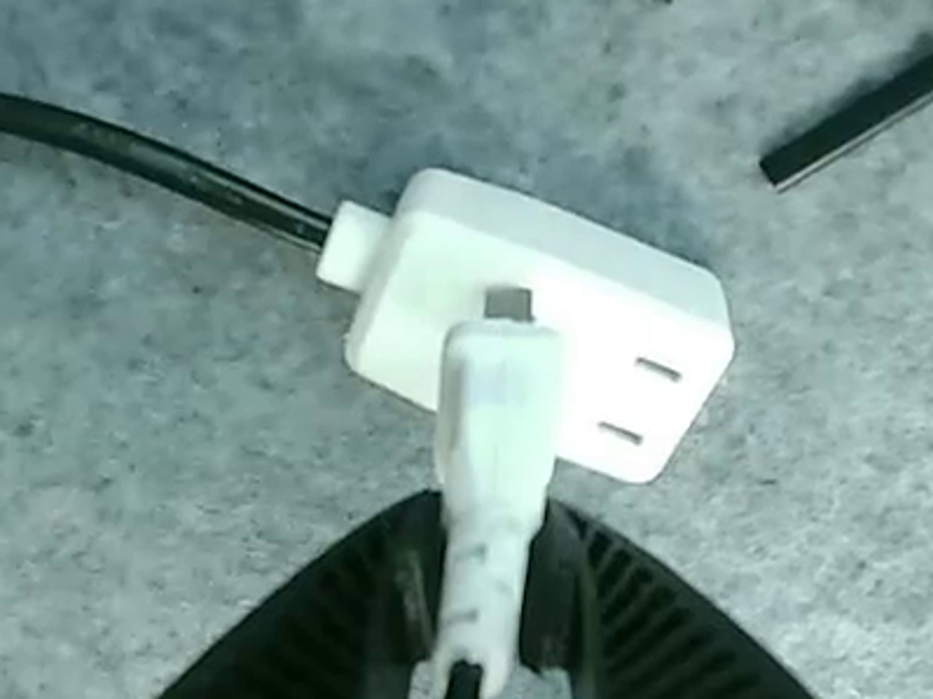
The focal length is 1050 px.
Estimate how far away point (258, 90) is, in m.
0.140
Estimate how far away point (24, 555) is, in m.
0.183
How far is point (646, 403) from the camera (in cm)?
14.5
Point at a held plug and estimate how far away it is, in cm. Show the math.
Pixel: (496, 433)
Opposite edges: (473, 663), (507, 322)
Size in pixels = sqrt((507 - 473)**2 + (663 - 322)**2) = 343 px
Real size ~ 3.6 cm
Distance = focal length * real size / size in pixels = 1050 * 3.6 / 343 = 11.0 cm
